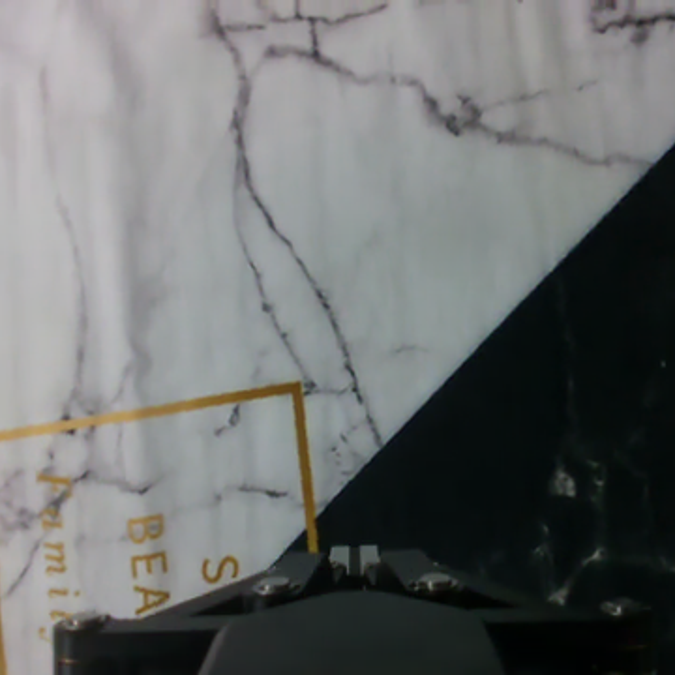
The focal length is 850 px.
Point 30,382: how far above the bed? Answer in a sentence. It's 0.0 centimetres up.
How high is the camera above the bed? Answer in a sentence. It's 42.2 centimetres up.
